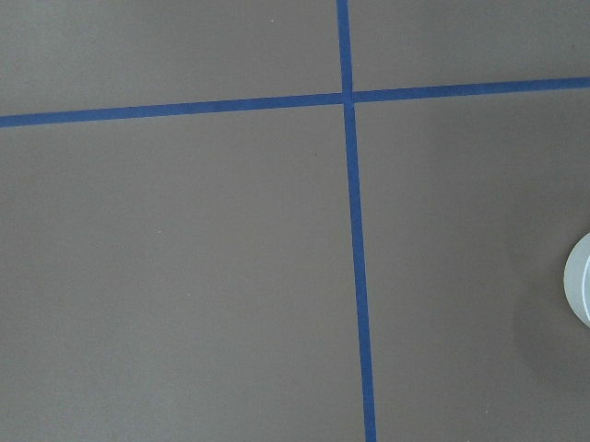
> From the camera, how far is the spot at pixel (300, 75)? Roughly is fine.
38 cm from the camera.
> What is the distance between the spot at pixel (98, 238) and the spot at pixel (291, 361), measured point to point? Roughly is fine.
That's roughly 21 cm.
> camera to the spot at pixel (364, 365) distance pls
Roughly is fine.
It's roughly 39 cm from the lens.
> What distance is the spot at pixel (291, 361) from the camera at? Roughly is fine.
The camera is 39 cm from the spot at pixel (291, 361).
